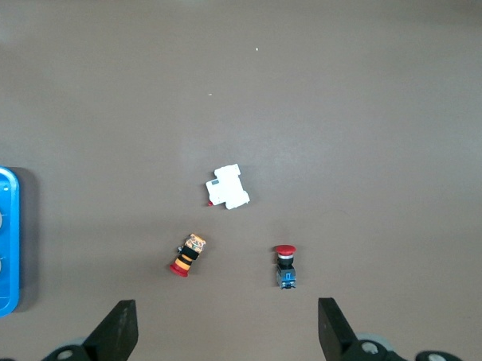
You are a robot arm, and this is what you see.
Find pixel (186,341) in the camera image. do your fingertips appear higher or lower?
higher
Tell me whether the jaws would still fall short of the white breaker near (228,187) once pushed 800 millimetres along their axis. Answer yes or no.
no
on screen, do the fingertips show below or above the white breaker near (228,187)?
below
